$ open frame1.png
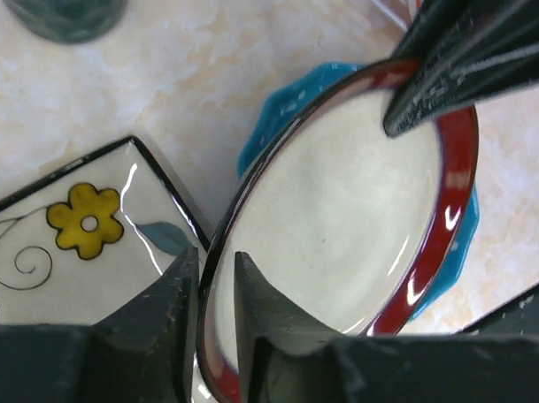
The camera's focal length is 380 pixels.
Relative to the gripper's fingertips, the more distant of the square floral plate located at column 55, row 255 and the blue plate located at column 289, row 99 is the blue plate.
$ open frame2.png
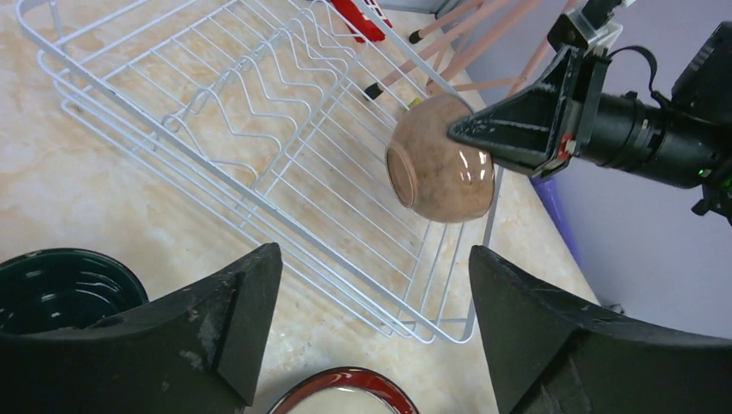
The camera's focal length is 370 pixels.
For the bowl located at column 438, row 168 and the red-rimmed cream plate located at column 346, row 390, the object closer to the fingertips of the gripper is the bowl.
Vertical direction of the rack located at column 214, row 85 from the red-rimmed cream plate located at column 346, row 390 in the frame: up
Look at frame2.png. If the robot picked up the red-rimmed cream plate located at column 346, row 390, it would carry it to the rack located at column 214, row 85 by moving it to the left in the frame.
